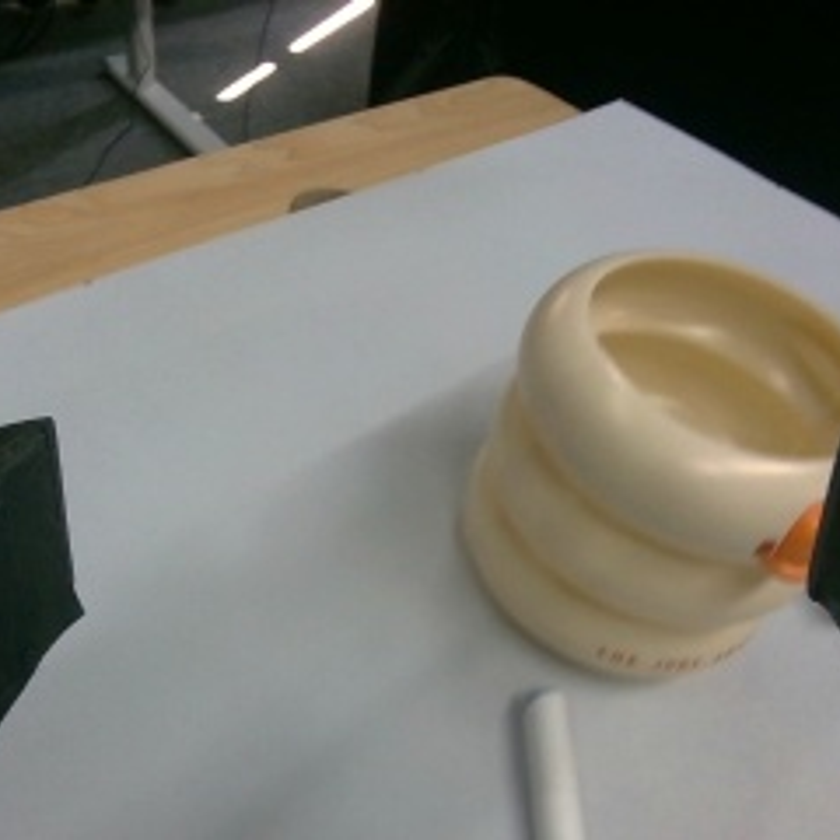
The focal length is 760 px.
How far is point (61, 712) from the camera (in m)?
0.207
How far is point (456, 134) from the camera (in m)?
0.508
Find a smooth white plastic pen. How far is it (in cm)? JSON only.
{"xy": [551, 778], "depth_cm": 21.0}
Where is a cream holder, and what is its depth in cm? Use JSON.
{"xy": [694, 383], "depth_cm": 24.8}
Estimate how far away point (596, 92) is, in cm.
106.5
